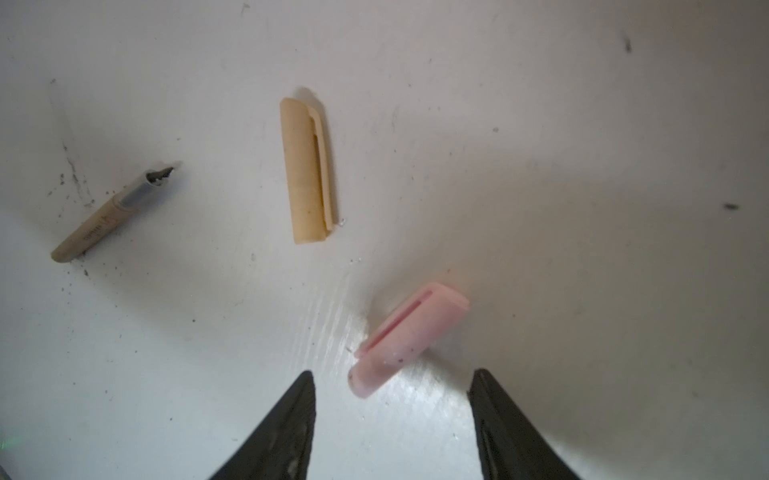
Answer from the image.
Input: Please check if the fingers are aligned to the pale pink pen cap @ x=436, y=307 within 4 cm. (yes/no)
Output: Yes
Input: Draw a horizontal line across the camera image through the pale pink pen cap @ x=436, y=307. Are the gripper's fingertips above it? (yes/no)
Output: No.
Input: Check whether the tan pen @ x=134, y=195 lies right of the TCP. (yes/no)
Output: No
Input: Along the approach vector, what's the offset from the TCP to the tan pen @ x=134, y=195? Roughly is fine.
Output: Looks like 3 in.
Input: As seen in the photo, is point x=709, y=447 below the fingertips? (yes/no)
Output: Yes.
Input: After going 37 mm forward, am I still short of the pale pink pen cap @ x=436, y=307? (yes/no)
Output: No
